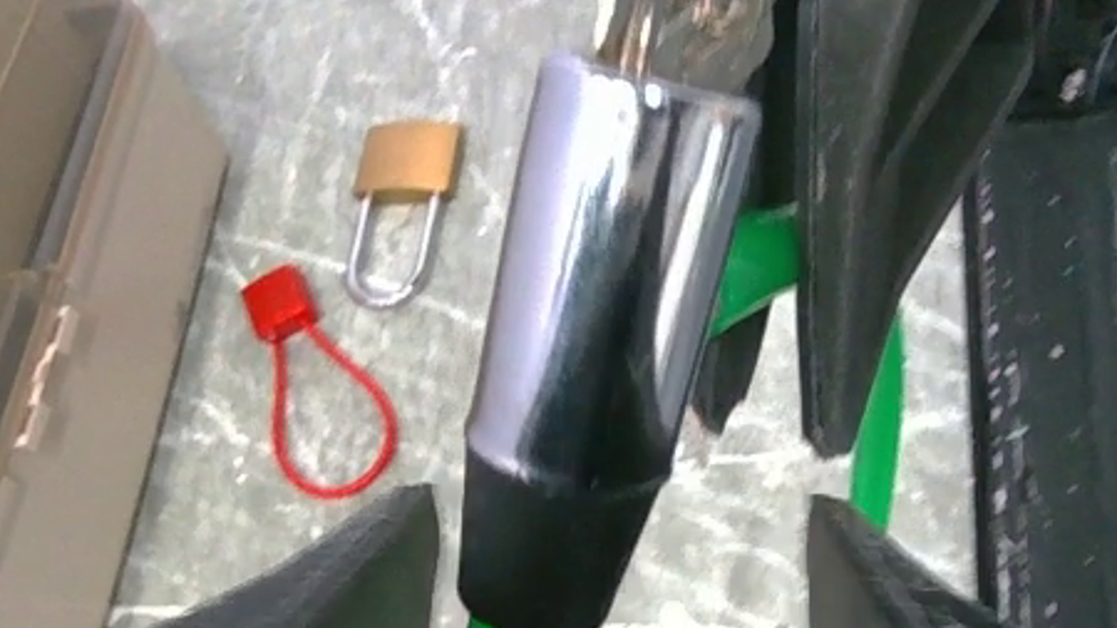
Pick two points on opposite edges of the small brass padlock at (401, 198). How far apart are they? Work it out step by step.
Actual size ≈ 10.9 cm
Endpoints: (384, 306), (415, 120)
Size in pixels = √((415 − 384)² + (306 − 120)²) = 189 px
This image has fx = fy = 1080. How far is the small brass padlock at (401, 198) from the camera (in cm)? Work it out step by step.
Distance = focal length × actual size / size in pixels = 1080 × 10.9 / 189 = 62.3 cm
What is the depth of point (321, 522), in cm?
52.9
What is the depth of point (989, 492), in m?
0.47
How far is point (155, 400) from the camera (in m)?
0.56
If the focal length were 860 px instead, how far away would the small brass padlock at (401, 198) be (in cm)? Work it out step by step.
Distance = focal length × actual size / size in pixels = 860 × 10.9 / 189 = 49.6 cm
